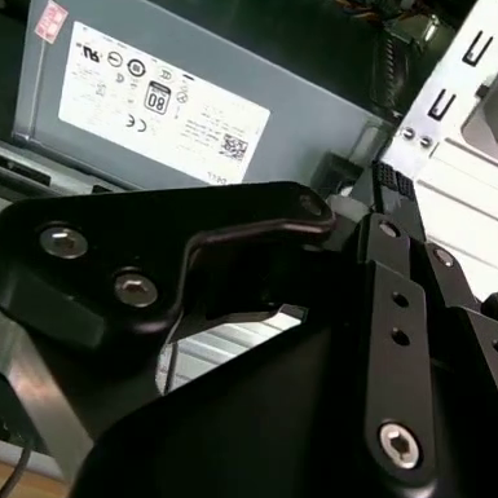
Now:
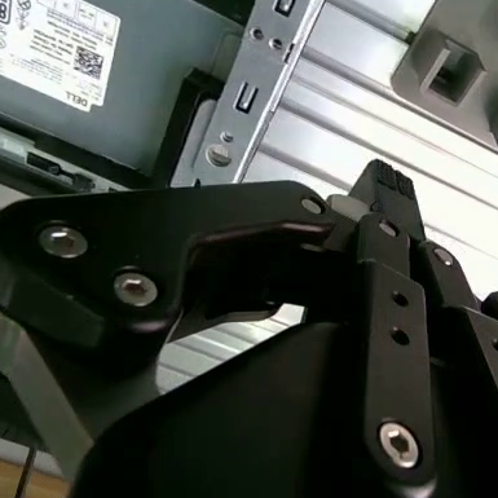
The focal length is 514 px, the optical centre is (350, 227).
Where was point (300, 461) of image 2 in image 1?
on the gripper
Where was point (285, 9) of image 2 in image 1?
[437, 114]
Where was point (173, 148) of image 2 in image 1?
hidden
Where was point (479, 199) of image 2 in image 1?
out of view
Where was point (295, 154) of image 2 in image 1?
hidden
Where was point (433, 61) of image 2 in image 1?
out of view
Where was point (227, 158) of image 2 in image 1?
hidden
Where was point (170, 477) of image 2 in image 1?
on the gripper
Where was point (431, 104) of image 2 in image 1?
out of view
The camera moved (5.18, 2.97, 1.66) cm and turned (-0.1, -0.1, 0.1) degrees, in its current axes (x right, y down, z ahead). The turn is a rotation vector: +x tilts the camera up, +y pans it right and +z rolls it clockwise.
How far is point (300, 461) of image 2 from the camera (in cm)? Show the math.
In image 1: it moves with the camera, so can't triangulate
Depth ≈ 6.5 cm
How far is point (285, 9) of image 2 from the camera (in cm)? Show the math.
In image 1: (437, 114)
Lens distortion: small
With the camera's turn undone = (437, 114) rotated by (0.1, 0.1, -0.1) degrees = (438, 113)
Shift in x = 438 − 285 = 153 px
Pixels from centre = 438 − 350 = 88 px
Depth = (focal length × move right − pixels from centre × move ahead) / shift = (514 × 5.18 − 88 × 1.66) / 153 = (2662.52 − 146.08) / 153 = 2516.44 / 153 = 16.4 cm
